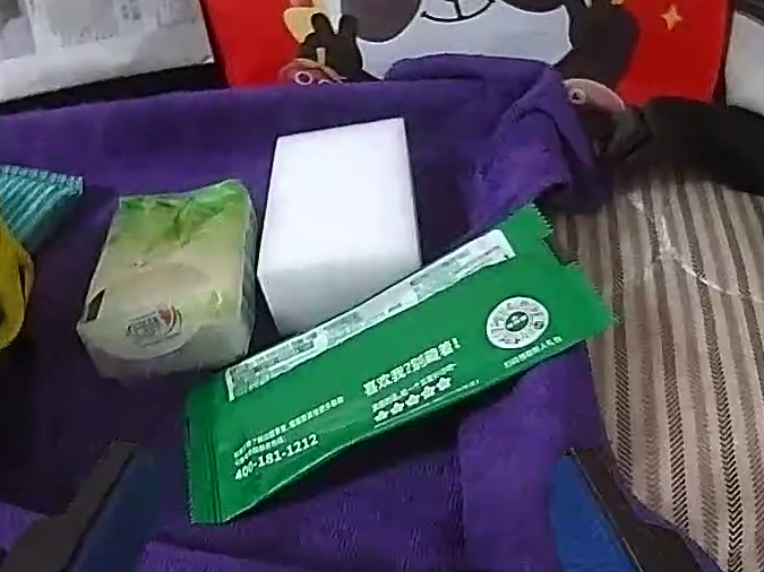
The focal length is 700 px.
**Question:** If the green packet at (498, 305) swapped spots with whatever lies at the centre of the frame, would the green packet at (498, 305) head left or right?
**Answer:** left

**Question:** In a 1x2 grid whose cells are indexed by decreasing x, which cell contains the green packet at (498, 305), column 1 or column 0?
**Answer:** column 0

